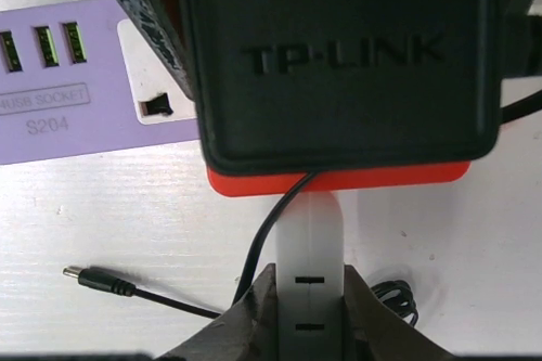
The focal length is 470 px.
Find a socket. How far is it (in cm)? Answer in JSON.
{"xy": [61, 86], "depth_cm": 15.3}
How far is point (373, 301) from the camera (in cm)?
10.6
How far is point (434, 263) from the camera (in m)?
0.21
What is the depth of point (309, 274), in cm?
11.8
